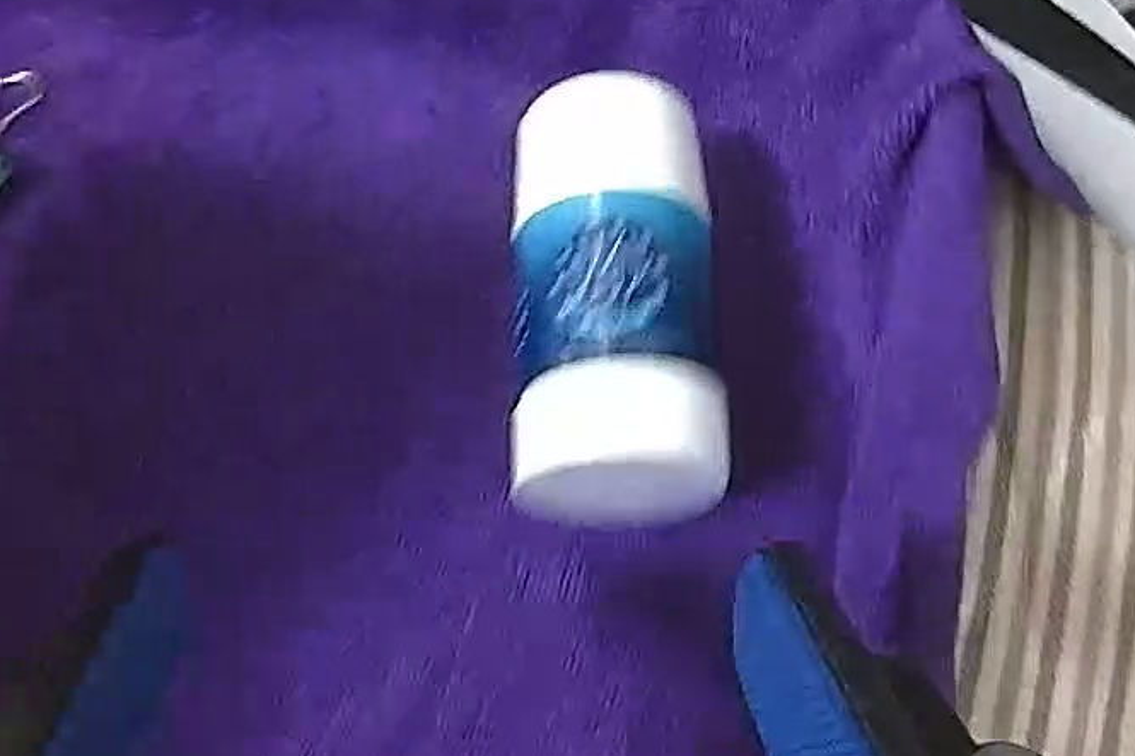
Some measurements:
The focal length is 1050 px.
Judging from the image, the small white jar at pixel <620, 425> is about 3 inches long.
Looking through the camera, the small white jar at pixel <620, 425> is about 6 inches away.
